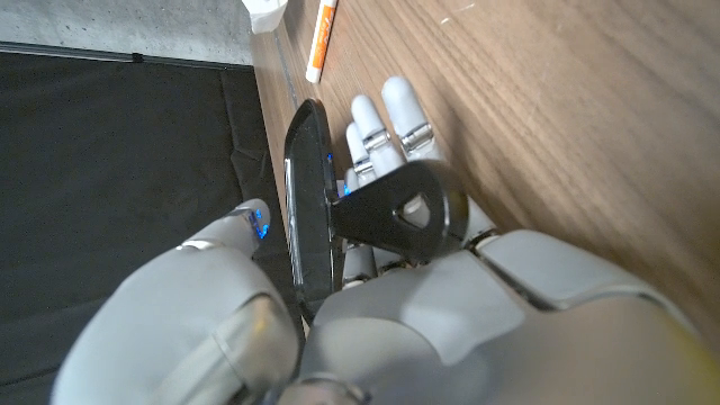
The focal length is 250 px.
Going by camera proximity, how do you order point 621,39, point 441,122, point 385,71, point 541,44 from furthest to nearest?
1. point 385,71
2. point 441,122
3. point 541,44
4. point 621,39

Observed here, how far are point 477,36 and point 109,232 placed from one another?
655mm

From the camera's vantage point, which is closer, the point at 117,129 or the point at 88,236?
the point at 88,236

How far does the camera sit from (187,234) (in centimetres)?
52.8

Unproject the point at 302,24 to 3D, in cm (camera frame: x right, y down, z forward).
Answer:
(-8.2, -26.5, 39.0)

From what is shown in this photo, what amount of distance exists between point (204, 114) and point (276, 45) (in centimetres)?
32.9

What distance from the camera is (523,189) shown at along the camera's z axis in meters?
0.12

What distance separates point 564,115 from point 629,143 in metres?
0.02

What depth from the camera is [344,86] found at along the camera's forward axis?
27.9 cm

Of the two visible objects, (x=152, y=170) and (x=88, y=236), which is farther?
(x=152, y=170)

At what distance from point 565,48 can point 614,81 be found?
0.91 inches

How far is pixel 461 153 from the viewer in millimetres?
151

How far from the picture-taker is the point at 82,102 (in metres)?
0.63

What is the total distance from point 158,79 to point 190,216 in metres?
0.47

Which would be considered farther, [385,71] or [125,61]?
[125,61]

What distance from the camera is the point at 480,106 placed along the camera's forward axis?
0.452ft

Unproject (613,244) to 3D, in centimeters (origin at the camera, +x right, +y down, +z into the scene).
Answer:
(9.8, 1.2, 9.4)

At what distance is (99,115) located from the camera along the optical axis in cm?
62.0

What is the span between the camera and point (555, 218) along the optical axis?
11.0cm

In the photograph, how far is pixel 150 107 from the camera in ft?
2.24

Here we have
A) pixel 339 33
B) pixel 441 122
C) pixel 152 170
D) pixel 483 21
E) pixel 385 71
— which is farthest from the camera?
pixel 152 170

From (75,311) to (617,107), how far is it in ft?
2.16

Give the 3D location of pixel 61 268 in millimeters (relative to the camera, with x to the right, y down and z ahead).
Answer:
(-504, 94, 431)
